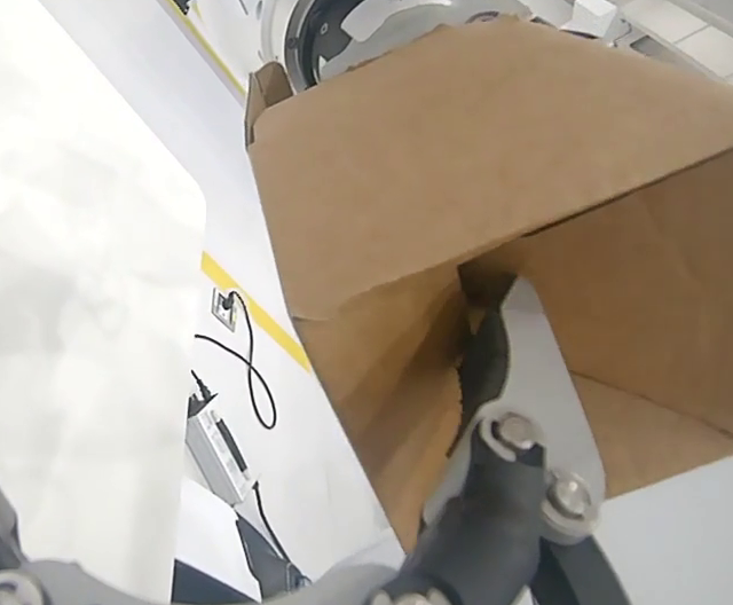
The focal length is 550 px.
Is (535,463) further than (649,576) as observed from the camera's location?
No

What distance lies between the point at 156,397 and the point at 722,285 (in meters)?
0.40

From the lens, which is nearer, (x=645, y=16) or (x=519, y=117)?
(x=519, y=117)

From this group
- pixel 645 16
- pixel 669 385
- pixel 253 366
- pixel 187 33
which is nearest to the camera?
pixel 669 385

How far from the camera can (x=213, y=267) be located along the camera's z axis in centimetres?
188.0

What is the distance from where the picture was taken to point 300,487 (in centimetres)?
180.5

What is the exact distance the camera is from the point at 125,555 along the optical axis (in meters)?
0.34

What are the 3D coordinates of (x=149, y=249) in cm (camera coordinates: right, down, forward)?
(-20.7, -5.0, 50.5)

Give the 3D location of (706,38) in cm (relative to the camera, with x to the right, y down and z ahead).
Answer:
(281.1, -220.3, 509.9)

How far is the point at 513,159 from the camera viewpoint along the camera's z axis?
10.0 centimetres

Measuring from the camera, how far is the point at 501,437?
0.305 ft

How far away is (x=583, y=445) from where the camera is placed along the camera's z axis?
0.10 metres

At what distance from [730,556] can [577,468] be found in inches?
12.37

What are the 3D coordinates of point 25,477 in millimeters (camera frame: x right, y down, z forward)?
(-192, 104, 285)

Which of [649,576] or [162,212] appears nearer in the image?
[649,576]

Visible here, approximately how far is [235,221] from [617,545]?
1.98 metres

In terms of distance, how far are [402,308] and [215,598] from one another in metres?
0.78

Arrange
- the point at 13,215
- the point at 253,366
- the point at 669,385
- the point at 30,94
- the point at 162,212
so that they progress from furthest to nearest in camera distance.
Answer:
the point at 253,366 → the point at 162,212 → the point at 30,94 → the point at 13,215 → the point at 669,385

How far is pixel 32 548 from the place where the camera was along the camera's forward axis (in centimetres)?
27.4

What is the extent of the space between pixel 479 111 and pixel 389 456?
2.77 inches

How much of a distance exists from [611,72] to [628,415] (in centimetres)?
7.8

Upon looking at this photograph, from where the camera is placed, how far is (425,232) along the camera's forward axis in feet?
0.31

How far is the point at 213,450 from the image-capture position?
1.34m
